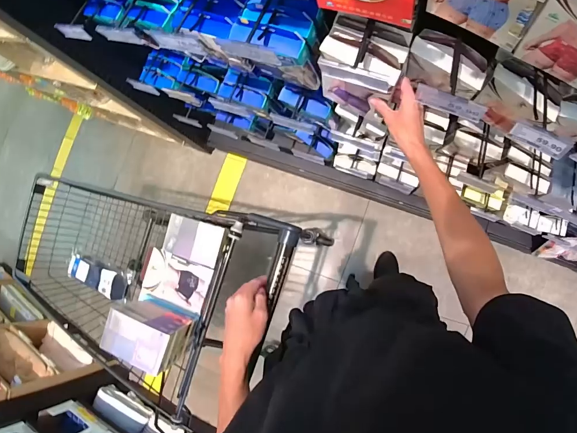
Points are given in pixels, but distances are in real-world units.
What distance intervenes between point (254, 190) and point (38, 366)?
1273 mm

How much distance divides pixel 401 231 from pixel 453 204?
3.390ft

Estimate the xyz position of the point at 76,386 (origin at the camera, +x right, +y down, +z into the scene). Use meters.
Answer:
(-0.903, 0.800, 1.252)

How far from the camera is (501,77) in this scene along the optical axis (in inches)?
18.58

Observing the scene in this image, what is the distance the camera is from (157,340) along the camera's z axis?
28.33 inches

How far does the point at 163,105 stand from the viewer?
1089 mm

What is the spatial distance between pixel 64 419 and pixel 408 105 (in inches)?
62.64

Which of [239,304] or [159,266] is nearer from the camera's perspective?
[239,304]

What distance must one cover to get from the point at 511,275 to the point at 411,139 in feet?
4.061

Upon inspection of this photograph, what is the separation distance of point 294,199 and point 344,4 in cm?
115.9

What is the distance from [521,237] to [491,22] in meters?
1.210

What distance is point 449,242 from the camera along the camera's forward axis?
445 mm

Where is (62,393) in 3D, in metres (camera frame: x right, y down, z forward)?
(-0.917, 0.798, 1.151)

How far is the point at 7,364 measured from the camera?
1094 millimetres

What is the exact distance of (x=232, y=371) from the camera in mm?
471

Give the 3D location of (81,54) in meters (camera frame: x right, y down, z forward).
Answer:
(-0.644, -0.499, 0.890)

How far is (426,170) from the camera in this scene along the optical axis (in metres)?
0.483

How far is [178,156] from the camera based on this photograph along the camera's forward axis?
1.644 meters

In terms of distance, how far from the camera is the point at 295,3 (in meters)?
0.530
